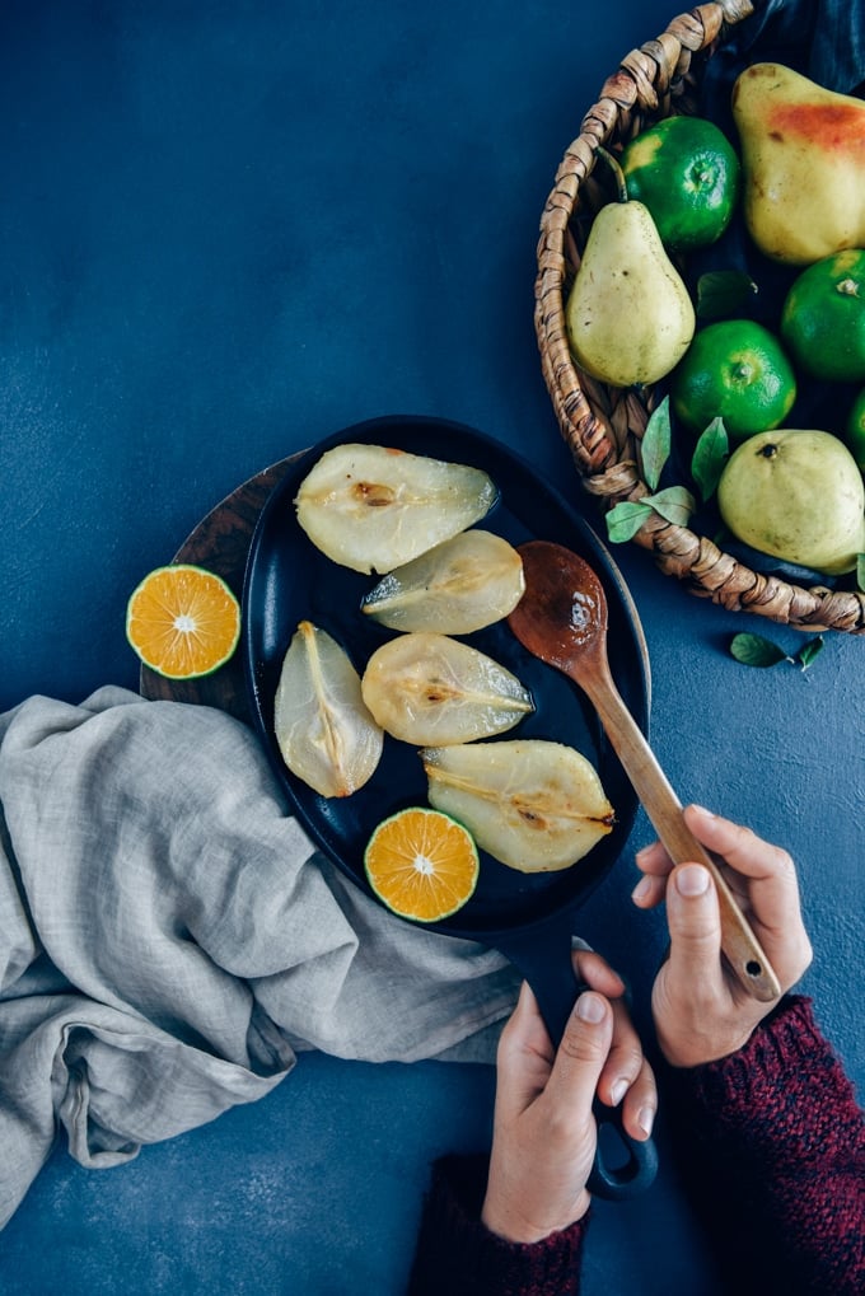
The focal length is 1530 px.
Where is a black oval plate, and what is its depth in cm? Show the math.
Position in the image: (398, 770)
Edge pixels: (332, 439), (550, 913)
Span in the image = √((550 − 332)² + (913 − 439)²) = 522 px
Physical span ≈ 26.6 cm
Depth = focal length × physical span ÷ span in the image = 1530 × 26.6 ÷ 522 = 78.0 cm
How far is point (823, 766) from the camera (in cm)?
82.2
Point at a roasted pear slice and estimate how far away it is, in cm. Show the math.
Position in the image: (388, 504)
Edge pixels: (297, 513), (496, 496)
Span in the image = √((496 − 297)² + (513 − 496)²) = 200 px
Physical span ≈ 9.9 cm
Depth = focal length × physical span ÷ span in the image = 1530 × 9.9 ÷ 200 = 75.7 cm
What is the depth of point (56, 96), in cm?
83.5
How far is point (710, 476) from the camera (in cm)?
75.2
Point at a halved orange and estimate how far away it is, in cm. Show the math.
Position in the image: (183, 621)
Edge pixels: (144, 576), (220, 665)
Span in the image = √((220 − 144)² + (665 − 576)²) = 117 px
Physical span ≈ 5.9 cm
Depth = focal length × physical span ÷ span in the image = 1530 × 5.9 ÷ 117 = 77.2 cm
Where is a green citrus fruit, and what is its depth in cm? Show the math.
Position in the image: (683, 179)
Edge pixels: (663, 120), (706, 244)
Span in the image = √((706 − 663)² + (244 − 120)²) = 131 px
Physical span ≈ 6.4 cm
Depth = focal length × physical span ÷ span in the image = 1530 × 6.4 ÷ 131 = 74.7 cm
